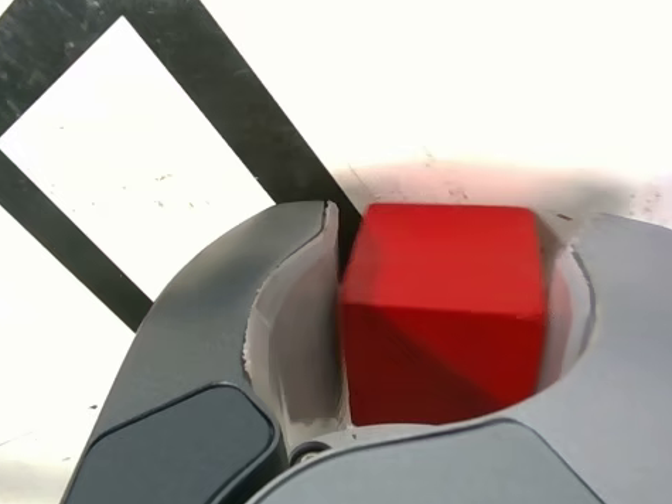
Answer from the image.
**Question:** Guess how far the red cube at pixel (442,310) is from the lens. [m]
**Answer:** Looks like 0.104 m.

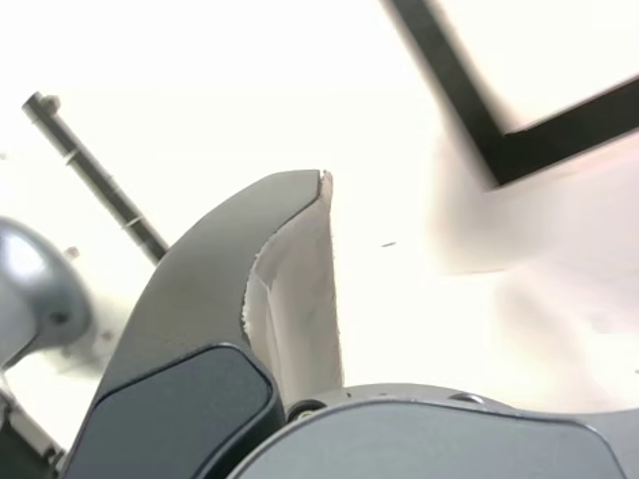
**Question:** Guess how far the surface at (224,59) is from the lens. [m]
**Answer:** Looks like 0.220 m.

